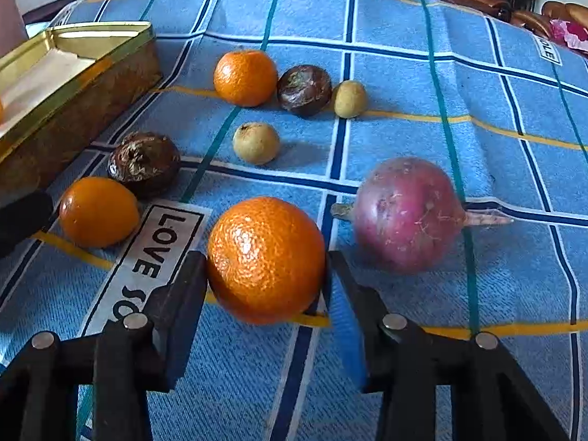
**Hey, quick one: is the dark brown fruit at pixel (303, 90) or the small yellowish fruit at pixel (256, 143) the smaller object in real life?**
The small yellowish fruit.

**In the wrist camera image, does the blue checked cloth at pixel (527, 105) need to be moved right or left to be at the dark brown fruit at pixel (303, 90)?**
Left.

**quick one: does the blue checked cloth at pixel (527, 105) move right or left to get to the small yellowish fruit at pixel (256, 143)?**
Left.

